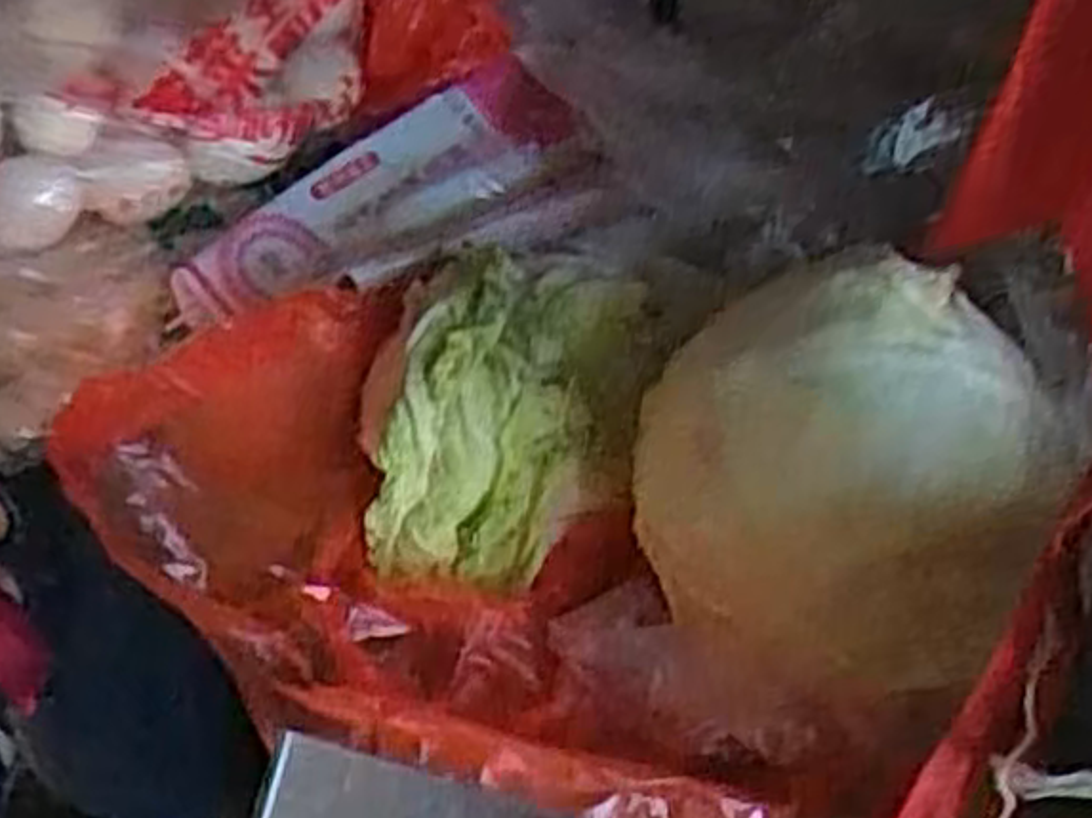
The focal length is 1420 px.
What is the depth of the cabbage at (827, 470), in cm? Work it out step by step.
Endpoints: (855, 249), (855, 694)
Physical size ≈ 13.3 cm
Size in the image = 694 - 249 = 445 px
Distance = focal length * physical size / size in the image = 1420 * 13.3 / 445 = 42.4 cm
